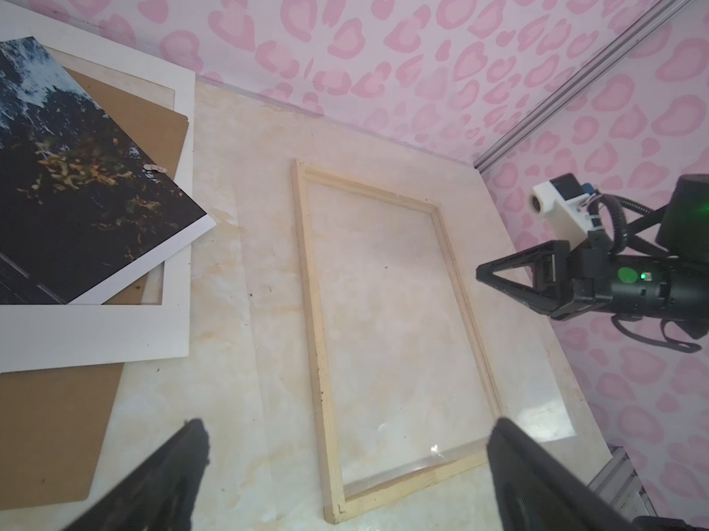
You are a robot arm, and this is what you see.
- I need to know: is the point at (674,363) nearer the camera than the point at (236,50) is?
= no
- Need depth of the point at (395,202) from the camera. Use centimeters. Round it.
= 58
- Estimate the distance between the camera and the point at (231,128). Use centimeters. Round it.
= 44
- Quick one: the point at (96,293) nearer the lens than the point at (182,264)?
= yes
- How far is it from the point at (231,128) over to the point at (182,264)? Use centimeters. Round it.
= 23
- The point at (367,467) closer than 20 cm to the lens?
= no
